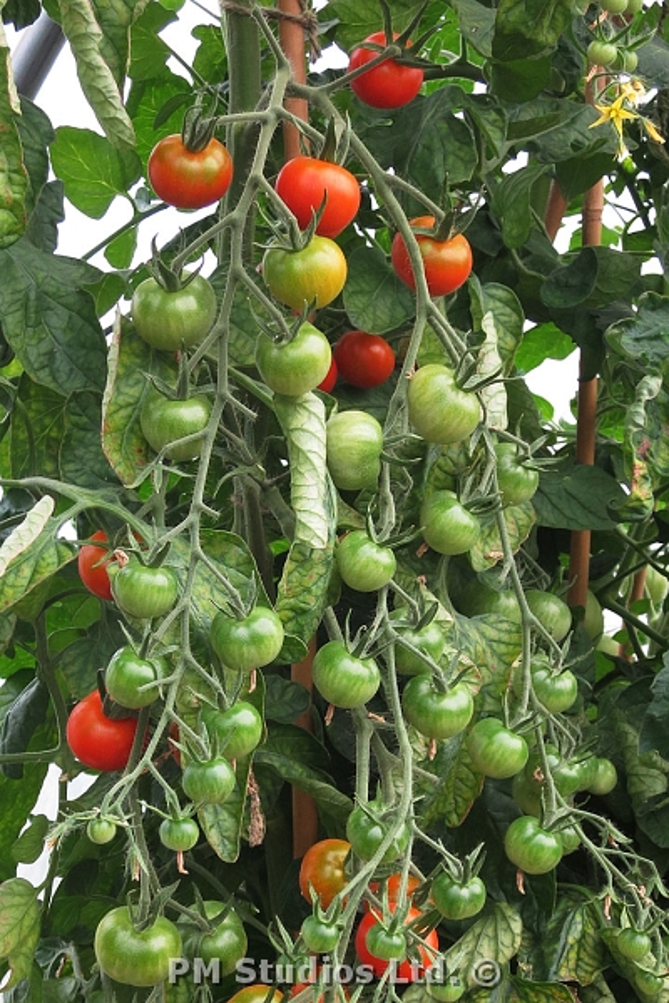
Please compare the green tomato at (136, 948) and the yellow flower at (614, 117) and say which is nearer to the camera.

the green tomato

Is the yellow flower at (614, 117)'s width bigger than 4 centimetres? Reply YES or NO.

NO

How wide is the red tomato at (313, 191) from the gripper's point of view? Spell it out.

four centimetres

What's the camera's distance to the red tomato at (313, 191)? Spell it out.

eighty-eight centimetres

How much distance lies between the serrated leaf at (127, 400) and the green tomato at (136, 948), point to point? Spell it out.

twenty-five centimetres

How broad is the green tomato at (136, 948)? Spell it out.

four centimetres

